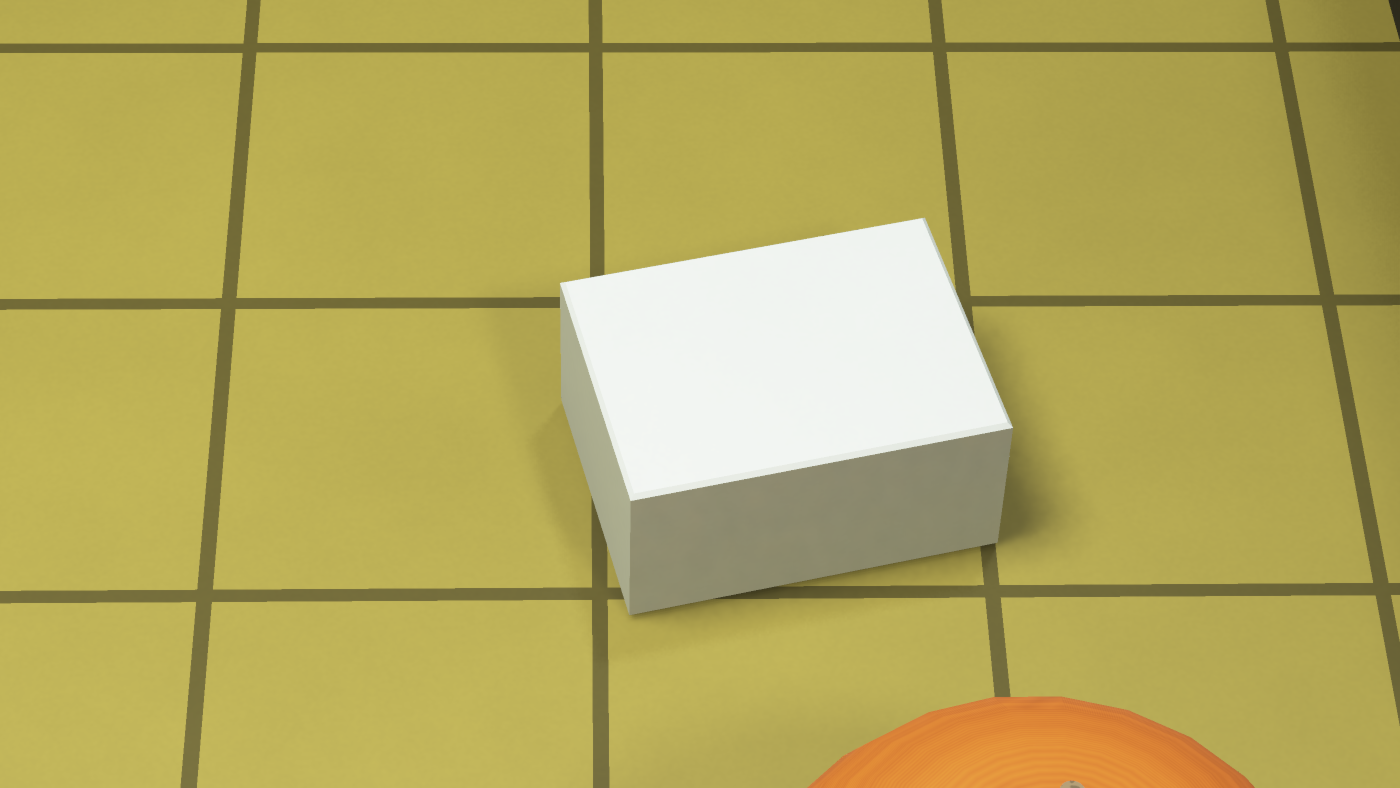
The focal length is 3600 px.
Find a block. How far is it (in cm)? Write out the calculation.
Pixel: (781, 414)
Opposite edges: (578, 452), (988, 371)
Size in pixels = √((988 − 578)² + (452 − 371)²) = 418 px
Real size ≈ 5.3 cm
Depth = focal length × real size / size in pixels = 3600 × 5.3 / 418 = 45.6 cm
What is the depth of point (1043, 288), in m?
0.479
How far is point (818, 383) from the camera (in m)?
0.436
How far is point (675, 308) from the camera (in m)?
0.444
